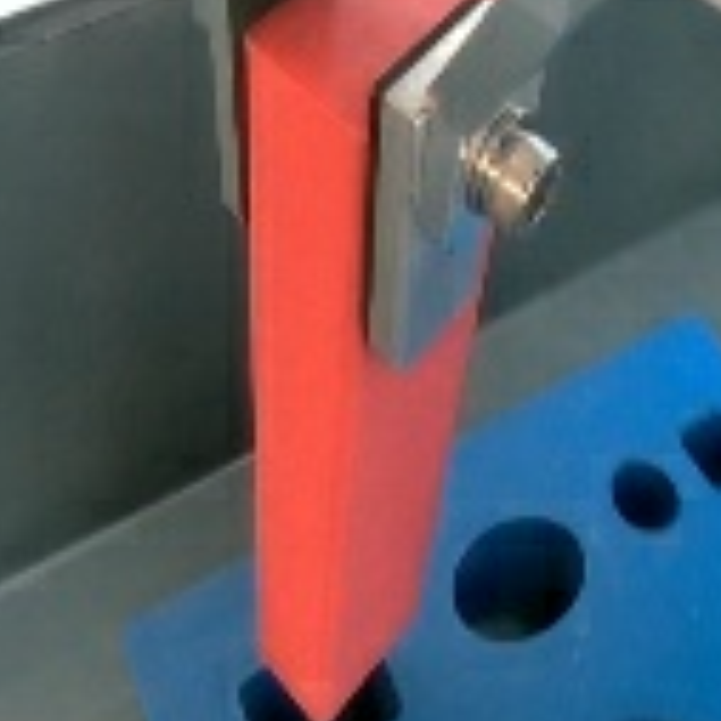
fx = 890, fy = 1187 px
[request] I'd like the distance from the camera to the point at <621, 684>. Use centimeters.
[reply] 26.7 cm from the camera.
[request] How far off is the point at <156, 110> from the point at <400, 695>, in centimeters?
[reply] Approximately 16.4 cm.
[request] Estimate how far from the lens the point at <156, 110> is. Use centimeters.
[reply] Roughly 29.7 cm from the viewpoint.
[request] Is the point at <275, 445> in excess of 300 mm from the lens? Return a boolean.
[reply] false
